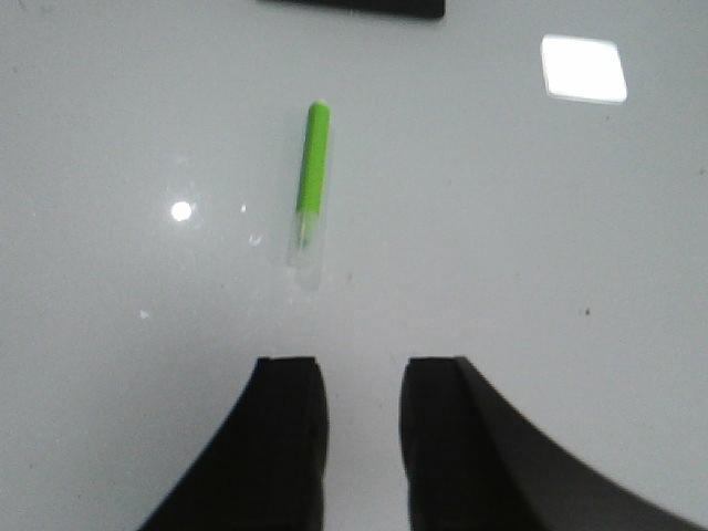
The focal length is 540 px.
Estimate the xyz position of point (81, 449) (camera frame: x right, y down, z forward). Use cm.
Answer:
(-13.9, 10.1, 28.3)

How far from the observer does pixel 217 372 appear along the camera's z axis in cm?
30.6

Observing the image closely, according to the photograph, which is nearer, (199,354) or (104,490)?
(104,490)

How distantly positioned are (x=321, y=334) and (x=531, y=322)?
0.130m

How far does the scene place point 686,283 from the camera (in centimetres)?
35.9

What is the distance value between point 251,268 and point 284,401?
24.8cm

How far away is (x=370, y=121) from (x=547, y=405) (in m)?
0.225

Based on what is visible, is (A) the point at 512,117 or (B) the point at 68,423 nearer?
(B) the point at 68,423

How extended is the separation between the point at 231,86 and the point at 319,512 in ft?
1.206

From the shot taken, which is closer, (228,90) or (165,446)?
(165,446)

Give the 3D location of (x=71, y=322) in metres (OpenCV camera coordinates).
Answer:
(-0.159, 0.040, 0.312)

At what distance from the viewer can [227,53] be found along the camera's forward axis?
16.44 inches

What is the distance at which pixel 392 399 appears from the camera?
0.307 metres

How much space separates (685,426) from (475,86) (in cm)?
27.0

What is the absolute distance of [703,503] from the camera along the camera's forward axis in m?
0.297

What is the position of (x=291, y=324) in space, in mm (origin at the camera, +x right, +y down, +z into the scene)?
(-35, 43, 323)

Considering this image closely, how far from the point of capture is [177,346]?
311 millimetres

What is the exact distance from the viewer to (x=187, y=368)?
1.002 ft

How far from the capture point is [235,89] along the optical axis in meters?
0.402

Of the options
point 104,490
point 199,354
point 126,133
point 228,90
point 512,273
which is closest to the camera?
point 104,490

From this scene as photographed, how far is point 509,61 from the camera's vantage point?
0.440 metres

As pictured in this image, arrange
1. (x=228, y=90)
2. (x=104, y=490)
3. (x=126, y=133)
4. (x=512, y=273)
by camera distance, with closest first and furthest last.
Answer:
(x=104, y=490), (x=512, y=273), (x=126, y=133), (x=228, y=90)

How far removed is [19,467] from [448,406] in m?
0.270
